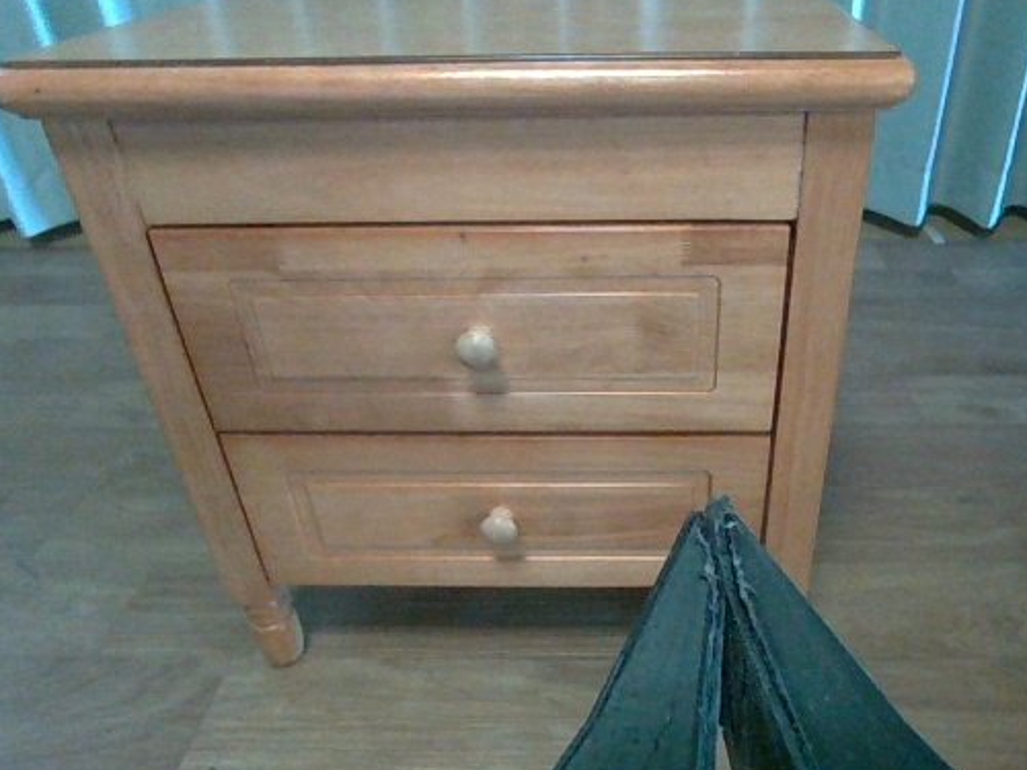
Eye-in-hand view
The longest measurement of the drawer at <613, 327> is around thirty-seven centimetres.
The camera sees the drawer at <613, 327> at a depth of forty-nine centimetres.
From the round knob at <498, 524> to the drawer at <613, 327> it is seventeen centimetres.
